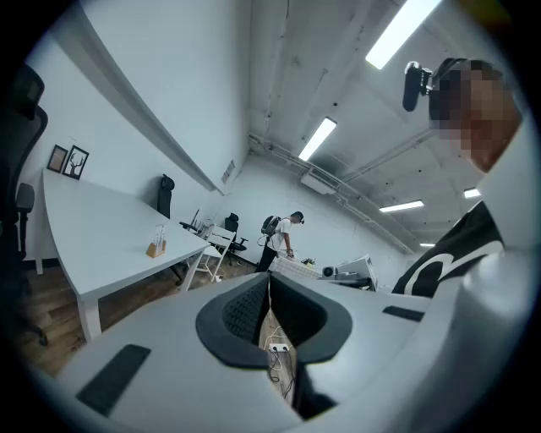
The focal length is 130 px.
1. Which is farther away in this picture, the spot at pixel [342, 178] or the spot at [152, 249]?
The spot at pixel [342, 178].
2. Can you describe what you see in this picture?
I see a white-walled room with ceiling lights, a long white desk with picture frames on the left, a person wearing a backpack in the background, and another person close by on the right with a device on their head.
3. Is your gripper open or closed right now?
Closed, with the tips together.
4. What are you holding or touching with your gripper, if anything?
I don't appear to be holding anything.
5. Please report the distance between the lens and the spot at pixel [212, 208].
3.03 m.
